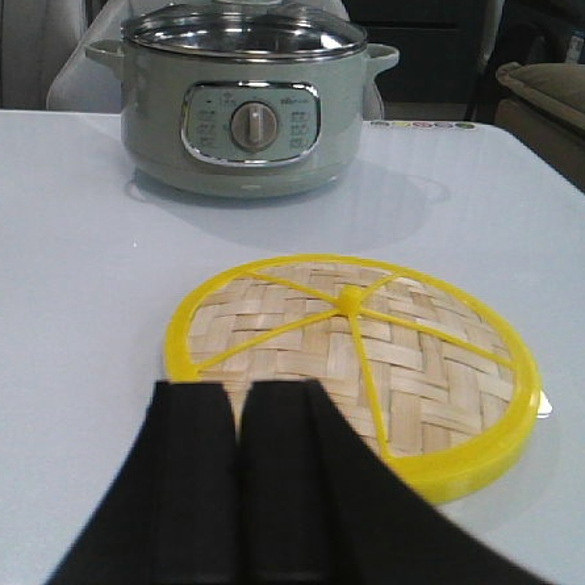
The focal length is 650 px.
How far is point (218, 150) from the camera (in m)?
0.557
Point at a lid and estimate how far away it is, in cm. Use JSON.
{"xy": [393, 350], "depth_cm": 35.8}
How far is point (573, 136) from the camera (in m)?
1.339
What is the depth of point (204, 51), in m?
0.537
